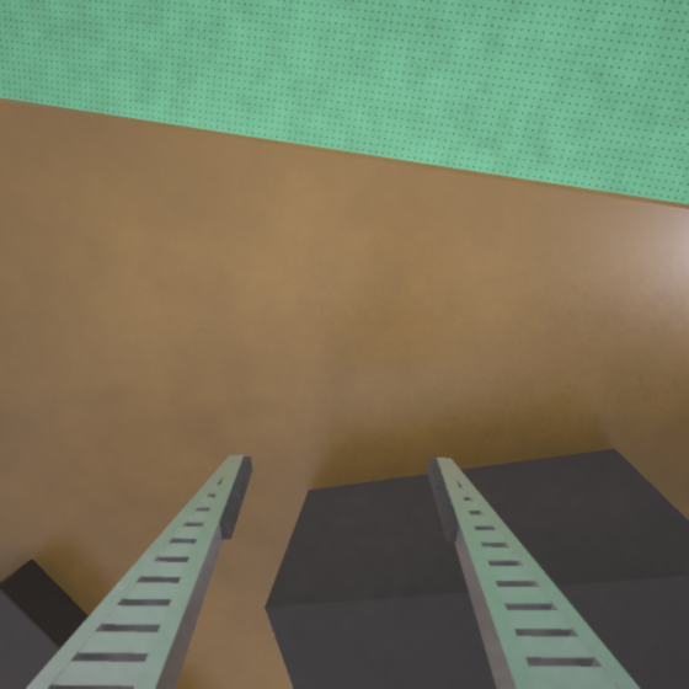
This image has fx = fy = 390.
Which of the point at x=528, y=192 or the block at pixel x=410, y=596 is the shorter distance from the camera? Answer: block at pixel x=410, y=596
Report the depth value at the point at x=607, y=454. I need it in mm. Answer: 166
The point at x=336, y=327 is how far from the camera (mm)? Answer: 173
I'd like the distance from the camera to the point at x=352, y=290. I need it in mm. Answer: 168
If I'm looking through this camera, how far away is the point at x=479, y=100 (mm)? Answer: 870
